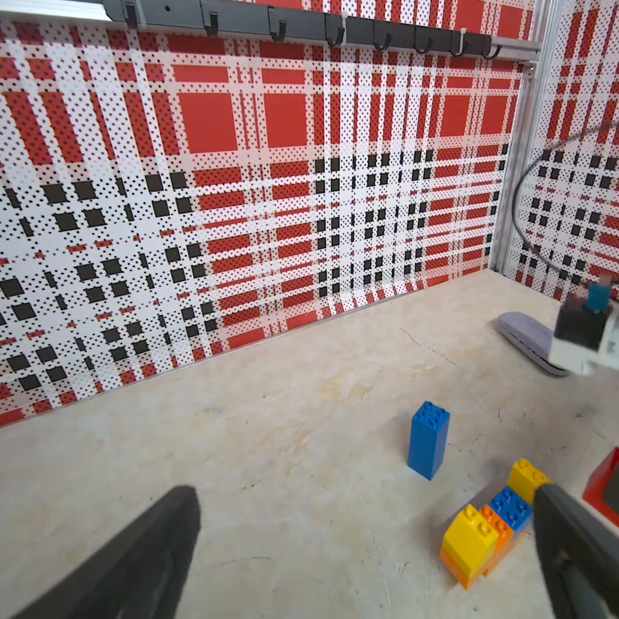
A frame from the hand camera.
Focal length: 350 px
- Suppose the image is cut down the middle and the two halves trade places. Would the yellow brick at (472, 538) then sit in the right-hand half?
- No.
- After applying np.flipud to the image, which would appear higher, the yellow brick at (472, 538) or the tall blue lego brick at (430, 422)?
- The yellow brick.
